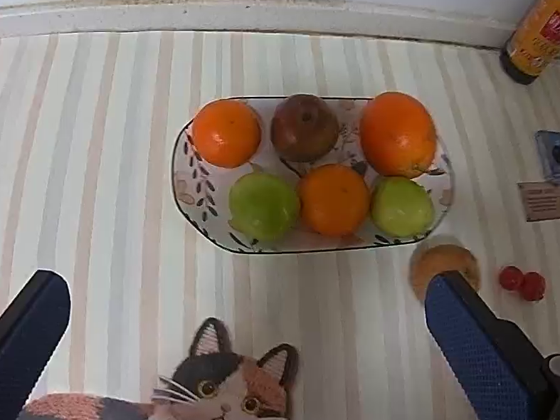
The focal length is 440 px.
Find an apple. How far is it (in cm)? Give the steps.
Position in the image: (263, 203)
Opposite edges: (231, 190), (295, 222)
Size in pixels = sqrt((295 - 231)^2 + (222 - 190)^2) = 72 px
Physical size: about 6.0 cm
Distance = focal length * physical size / size in pixels = 440 * 6.0 / 72 = 36.7 cm
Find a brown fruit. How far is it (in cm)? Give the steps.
Position in the image: (303, 132)
Opposite edges: (271, 128), (338, 128)
Size in pixels = 338 - 271 = 67 px
Physical size: about 6.2 cm
Distance = focal length * physical size / size in pixels = 440 * 6.2 / 67 = 40.7 cm
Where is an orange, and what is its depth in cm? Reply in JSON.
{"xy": [398, 129], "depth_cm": 37.2}
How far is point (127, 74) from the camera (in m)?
0.470
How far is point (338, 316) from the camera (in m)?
0.365
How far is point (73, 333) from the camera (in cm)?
33.9
